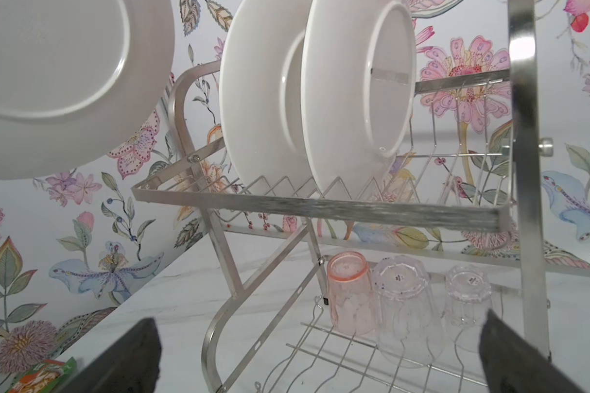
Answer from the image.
For the pink-based tumbler to switch to the other side of the gripper, must it move left or right in the camera's view? Answer: Left.
To put the glossy round sunburst plate at (19, 27) dead centre, is aiming the camera a bit more to the right the correct fix? Answer: No.
